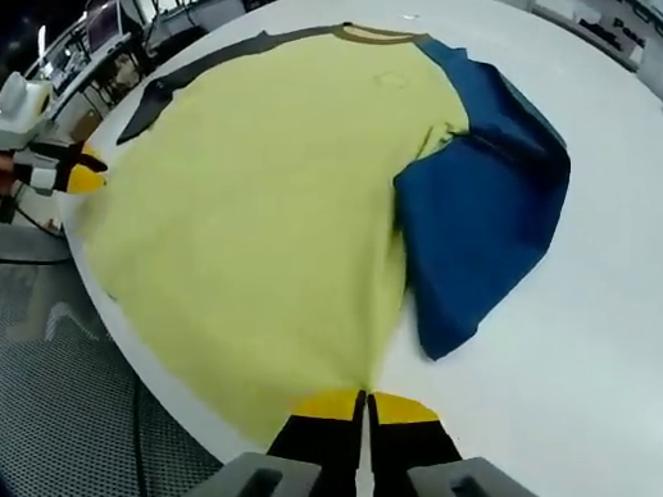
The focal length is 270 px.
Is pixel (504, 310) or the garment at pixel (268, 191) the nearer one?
The nearer one is pixel (504, 310).
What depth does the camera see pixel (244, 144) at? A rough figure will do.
Pixel (244, 144) sits about 0.20 m away.
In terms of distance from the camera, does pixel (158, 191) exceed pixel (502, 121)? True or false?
True.
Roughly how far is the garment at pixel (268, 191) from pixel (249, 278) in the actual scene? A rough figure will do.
Estimated: 0.06 m.
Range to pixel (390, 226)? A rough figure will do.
0.15 m from the camera.
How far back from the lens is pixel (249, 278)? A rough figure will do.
Somewhere near 0.15 m.
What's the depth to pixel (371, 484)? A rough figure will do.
I'd say 0.09 m.
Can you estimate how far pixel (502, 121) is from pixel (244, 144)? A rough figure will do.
About 0.21 m, straight-line.
